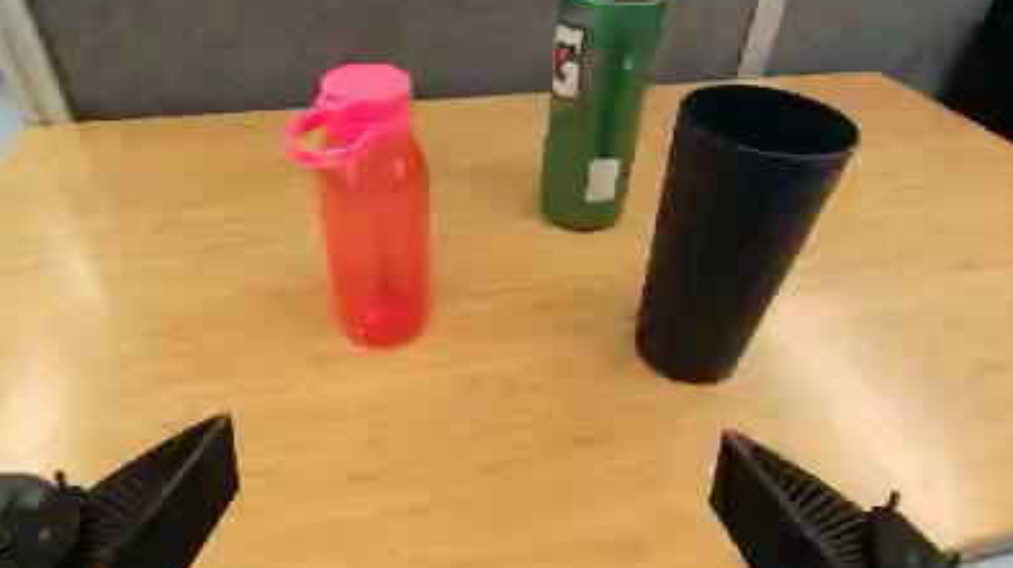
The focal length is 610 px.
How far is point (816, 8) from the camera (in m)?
0.800
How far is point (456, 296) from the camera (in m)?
0.460
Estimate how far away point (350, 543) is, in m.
0.311
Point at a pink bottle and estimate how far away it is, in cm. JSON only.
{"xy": [371, 232], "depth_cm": 36.4}
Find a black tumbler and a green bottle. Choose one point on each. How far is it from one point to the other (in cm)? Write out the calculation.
Black tumbler: at (731, 237), depth ~ 32.0 cm
Green bottle: at (605, 93), depth ~ 44.7 cm
Difference across the image ~ 12.5 cm
Depth difference = 44.7 - 32.0 = 12.7 cm
Distance = sqrt(difference across the image**2 + depth difference**2) = sqrt(12.5**2 + 12.7**2) = 17.8 cm
